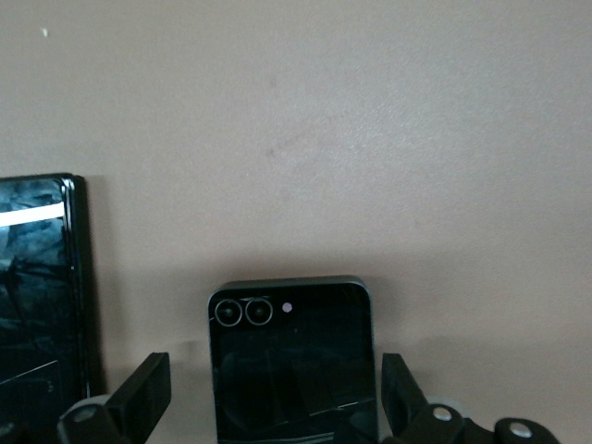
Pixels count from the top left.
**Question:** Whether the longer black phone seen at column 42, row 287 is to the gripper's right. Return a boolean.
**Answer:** False

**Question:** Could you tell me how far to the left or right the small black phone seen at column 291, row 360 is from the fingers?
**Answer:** Roughly 0.007 m right for the small black phone seen at column 291, row 360.

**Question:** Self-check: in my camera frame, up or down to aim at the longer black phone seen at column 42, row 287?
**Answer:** I'd say up.

